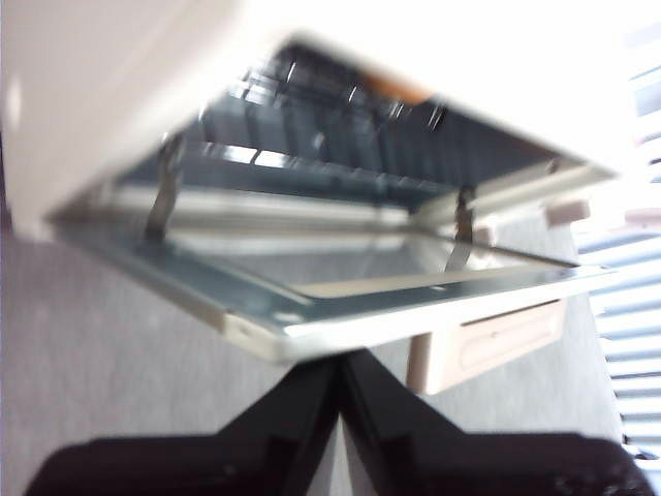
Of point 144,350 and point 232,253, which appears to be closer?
point 144,350

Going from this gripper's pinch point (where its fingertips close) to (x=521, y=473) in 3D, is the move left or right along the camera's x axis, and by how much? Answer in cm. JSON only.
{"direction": "right", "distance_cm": 1.9}

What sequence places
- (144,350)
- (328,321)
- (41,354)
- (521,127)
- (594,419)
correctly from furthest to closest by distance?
(594,419) > (144,350) > (41,354) > (521,127) > (328,321)

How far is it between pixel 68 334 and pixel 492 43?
0.744 ft

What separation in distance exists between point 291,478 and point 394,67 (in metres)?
0.088

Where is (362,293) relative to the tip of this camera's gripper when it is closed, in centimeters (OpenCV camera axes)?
(0.6, -1.6, 1.7)

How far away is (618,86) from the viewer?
28.5 cm

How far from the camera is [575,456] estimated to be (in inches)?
2.10

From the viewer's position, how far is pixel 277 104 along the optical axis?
287 millimetres

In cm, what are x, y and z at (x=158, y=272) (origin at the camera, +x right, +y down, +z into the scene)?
(-5.5, 0.7, 14.4)

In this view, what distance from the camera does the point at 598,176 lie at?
302 millimetres

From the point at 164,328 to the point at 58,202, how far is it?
4.57 inches

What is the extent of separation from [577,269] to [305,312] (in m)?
0.193

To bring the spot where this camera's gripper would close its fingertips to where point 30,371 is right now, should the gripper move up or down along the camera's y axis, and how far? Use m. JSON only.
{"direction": "down", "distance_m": 0.027}

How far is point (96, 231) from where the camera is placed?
19.7 cm

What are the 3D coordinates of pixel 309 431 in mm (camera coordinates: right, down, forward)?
(-5, 31, 81)

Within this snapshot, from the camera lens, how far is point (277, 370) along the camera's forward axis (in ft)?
1.041

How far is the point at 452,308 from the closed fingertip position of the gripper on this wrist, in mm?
44

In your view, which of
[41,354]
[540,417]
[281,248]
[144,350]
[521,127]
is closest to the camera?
[521,127]

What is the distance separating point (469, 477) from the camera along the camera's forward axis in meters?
0.052

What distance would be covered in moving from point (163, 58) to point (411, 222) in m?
0.333

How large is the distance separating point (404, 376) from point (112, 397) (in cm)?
24.4

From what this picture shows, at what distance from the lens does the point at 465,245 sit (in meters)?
0.384

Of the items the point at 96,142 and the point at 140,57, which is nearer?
the point at 140,57

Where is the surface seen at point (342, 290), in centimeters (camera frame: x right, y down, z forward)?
(0.1, 1.3, 14.0)

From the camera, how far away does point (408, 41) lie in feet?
0.364

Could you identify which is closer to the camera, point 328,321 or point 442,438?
point 442,438
